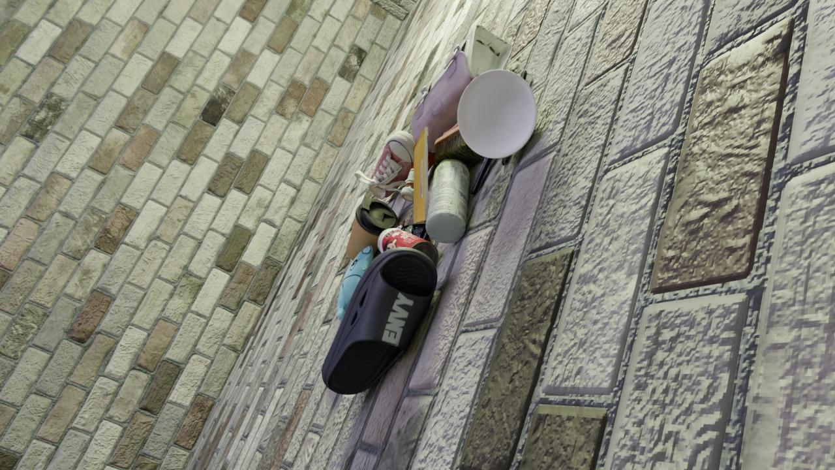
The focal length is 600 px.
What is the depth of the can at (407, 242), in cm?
95.7
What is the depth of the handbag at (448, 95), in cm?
107.6
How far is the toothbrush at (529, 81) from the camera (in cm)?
89.0
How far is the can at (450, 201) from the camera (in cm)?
91.3
